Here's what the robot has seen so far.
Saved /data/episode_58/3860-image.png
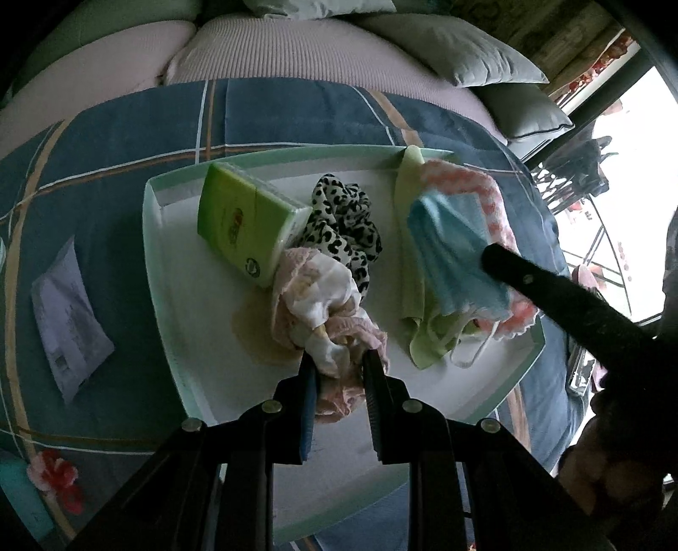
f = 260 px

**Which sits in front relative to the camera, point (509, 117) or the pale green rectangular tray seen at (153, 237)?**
the pale green rectangular tray seen at (153, 237)

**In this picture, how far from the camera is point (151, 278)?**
11.2 centimetres

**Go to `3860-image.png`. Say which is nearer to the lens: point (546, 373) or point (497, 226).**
point (497, 226)

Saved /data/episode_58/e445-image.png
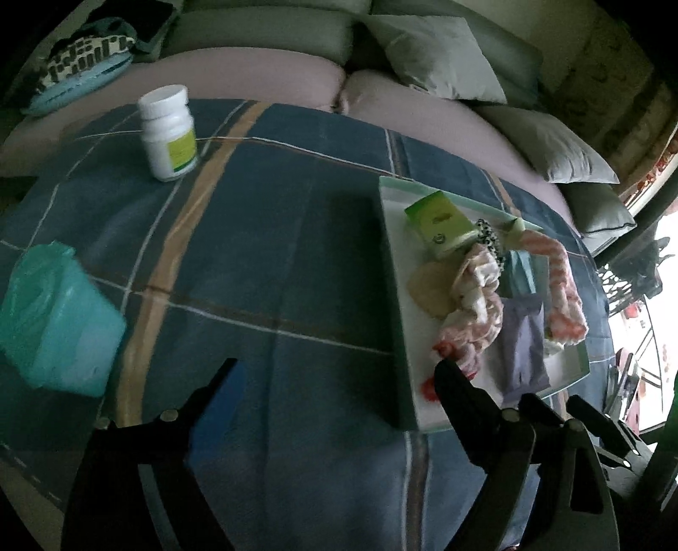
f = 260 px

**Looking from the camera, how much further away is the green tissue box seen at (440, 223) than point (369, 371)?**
3.9 centimetres

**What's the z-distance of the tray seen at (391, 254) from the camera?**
20.1 centimetres

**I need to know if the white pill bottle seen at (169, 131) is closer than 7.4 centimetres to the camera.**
no

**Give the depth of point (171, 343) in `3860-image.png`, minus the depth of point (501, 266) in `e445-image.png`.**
-11.5 centimetres

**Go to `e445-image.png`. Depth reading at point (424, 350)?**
20.3 centimetres

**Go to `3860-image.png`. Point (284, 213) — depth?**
11.6 centimetres

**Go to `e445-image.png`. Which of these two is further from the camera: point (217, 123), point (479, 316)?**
point (217, 123)

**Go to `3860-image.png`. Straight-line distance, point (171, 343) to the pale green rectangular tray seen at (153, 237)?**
6.6 centimetres

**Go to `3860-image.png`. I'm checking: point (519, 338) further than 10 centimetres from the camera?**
yes

